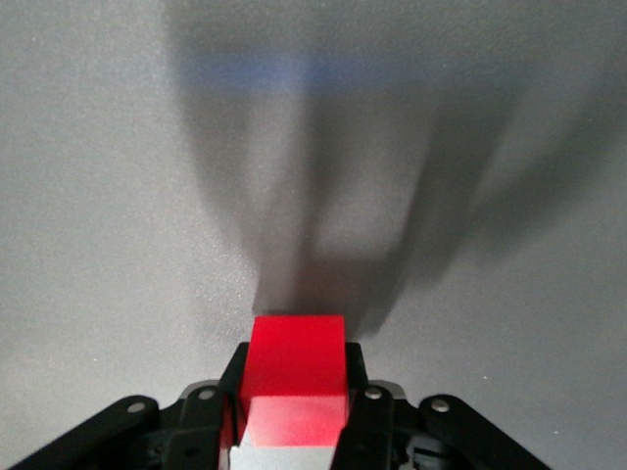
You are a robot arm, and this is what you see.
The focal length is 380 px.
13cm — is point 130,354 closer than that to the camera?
Nope
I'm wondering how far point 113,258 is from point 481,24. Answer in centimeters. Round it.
Somewhere around 15cm.
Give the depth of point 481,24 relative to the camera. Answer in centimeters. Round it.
It's roughly 9cm from the lens.
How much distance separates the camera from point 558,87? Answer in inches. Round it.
Its depth is about 4in.
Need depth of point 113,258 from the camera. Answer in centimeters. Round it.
About 15cm from the camera.
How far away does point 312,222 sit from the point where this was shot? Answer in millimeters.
It's 132mm away.
